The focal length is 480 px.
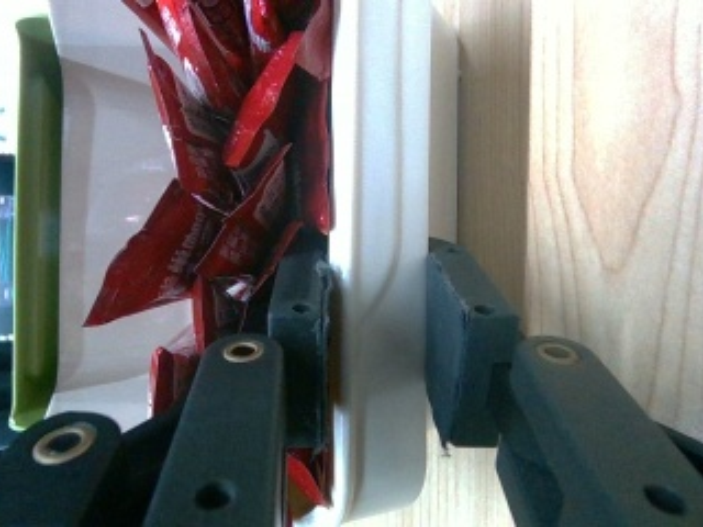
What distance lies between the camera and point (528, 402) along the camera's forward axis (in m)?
0.06

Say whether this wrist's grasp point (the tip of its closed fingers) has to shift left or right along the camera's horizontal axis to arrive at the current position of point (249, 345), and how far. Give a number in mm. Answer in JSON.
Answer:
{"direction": "left", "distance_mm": 19}

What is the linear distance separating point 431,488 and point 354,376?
100 mm

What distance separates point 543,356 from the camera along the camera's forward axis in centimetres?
7.0

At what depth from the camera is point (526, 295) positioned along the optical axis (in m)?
0.12

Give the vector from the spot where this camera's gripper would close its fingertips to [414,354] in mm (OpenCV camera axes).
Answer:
(7, 9, -27)

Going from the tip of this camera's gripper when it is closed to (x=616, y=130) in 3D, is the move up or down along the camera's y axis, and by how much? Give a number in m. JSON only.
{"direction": "up", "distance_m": 0.035}

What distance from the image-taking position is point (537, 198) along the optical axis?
120 mm

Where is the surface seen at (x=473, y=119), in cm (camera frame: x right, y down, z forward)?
(3.5, -4.1, 13.8)

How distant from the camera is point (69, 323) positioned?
0.19 meters

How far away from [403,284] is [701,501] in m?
0.05

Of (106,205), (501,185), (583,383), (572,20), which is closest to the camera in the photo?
(583,383)

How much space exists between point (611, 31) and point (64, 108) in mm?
188

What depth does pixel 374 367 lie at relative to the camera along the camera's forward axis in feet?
0.27

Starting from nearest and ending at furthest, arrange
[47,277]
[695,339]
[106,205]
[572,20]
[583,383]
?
[583,383] → [695,339] → [572,20] → [47,277] → [106,205]

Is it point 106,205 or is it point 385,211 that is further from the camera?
point 106,205

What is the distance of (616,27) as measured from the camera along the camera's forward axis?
0.10 meters

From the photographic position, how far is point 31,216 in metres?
0.17

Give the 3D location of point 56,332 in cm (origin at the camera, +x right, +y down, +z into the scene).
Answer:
(-11.6, 2.7, 18.1)

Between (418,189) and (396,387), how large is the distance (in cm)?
3.6

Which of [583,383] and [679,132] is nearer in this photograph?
[583,383]

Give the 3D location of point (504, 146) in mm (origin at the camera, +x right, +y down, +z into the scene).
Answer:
(41, -32, 130)

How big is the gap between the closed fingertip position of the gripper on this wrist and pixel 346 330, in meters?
0.03

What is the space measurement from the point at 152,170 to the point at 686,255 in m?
0.20

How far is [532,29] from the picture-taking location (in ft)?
0.40

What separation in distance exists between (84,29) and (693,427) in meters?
0.20

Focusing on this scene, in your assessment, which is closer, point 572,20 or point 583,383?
point 583,383
